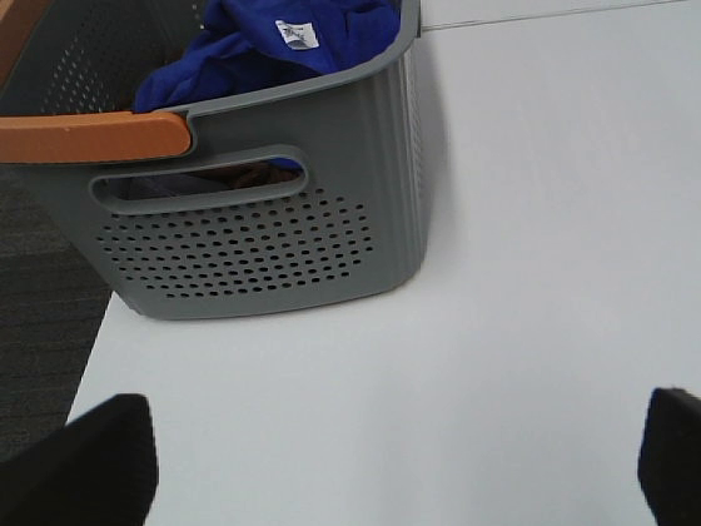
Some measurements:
the grey plastic basket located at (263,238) horizontal side vs hand	left
the orange handle ahead of fingertips along the gripper's pointing direction	212 mm
the orange handle lateral offset from jaws	left: 147 mm
the grey plastic basket offset from the gripper tips along pointing direction	271 mm
the orange handle vertical displacement from fingertip boresight, wrist camera	up: 27 mm
